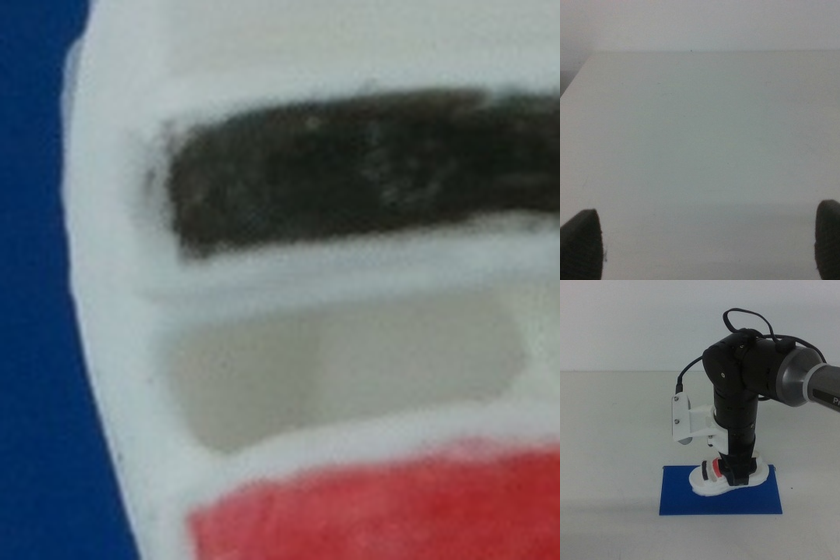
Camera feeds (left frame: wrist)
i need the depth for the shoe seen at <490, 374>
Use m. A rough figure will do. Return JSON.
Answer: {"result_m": 0.10}
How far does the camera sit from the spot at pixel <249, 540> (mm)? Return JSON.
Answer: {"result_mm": 103}
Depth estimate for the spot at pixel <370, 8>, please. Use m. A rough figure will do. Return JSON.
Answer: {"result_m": 0.11}
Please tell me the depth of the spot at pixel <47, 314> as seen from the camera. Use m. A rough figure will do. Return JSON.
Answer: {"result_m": 0.16}
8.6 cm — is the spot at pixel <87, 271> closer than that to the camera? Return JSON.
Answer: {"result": false}
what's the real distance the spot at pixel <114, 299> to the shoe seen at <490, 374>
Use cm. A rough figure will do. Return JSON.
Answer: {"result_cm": 3}
